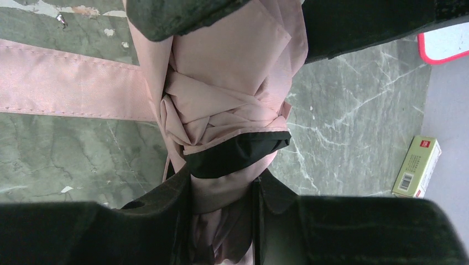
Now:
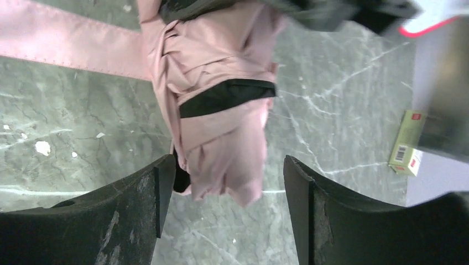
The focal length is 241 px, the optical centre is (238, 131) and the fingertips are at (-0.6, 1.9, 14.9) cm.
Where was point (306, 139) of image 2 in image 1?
[310, 174]
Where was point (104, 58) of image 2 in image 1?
[76, 98]
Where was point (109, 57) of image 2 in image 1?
[83, 97]
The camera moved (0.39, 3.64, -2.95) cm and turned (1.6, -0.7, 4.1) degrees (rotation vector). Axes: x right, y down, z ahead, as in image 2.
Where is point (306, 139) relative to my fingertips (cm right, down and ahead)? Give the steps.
Match in image 1: (310, 174)
Lens distortion: small
Without the rotation = (310, 174) rotated by (-1.6, 0.7, -4.1) degrees = (317, 176)
Disparity in y = 176 − 139 = 37 px
Pixels from centre = 176 − 131 = 45 px
Depth = (focal length × move down − pixels from centre × move ahead) / disparity = (241 × 3.64 − 45 × (-2.95)) / 37 = (877.24 − (-132.75)) / 37 = 1009.99 / 37 = 27.3 cm
Right of the camera = (x − centre x) × depth / focal length = (306 − 238) × 27.3 / 241 = 7.7 cm
Down from the camera = (y − centre y) × depth / focal length = (139 − 131) × 27.3 / 241 = 0.9 cm
Offset = (right, down, depth) − fingertips = (7.7, 0.9, 27.3) − (-0.6, 1.9, 14.9) = (8.3, -1.0, 12.4) cm
Would closing now pinch that exact spot? no
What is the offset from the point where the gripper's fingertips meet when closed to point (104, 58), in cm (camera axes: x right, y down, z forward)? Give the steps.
Match in image 1: (76, 98)
Lens distortion: small
Without the rotation = (76, 98) rotated by (-1.6, 0.7, -4.1) degrees = (79, 116)
Disparity in y = 116 − 58 = 58 px
Pixels from centre = 116 − 131 = -15 px
Depth = (focal length × move down − pixels from centre × move ahead) / disparity = (241 × 3.64 − (-15) × (-2.95)) / 58 = (877.24 − 44.25) / 58 = 832.99 / 58 = 14.4 cm
Right of the camera = (x − centre x) × depth / focal length = (104 − 238) × 14.4 / 241 = -8.0 cm
Down from the camera = (y − centre y) × depth / focal length = (58 − 131) × 14.4 / 241 = -4.4 cm
Offset = (right, down, depth) − fingertips = (-8.0, -4.4, 14.4) − (-0.6, 1.9, 14.9) = (-7.4, -6.3, -0.5) cm
Would closing now pinch that exact spot? no
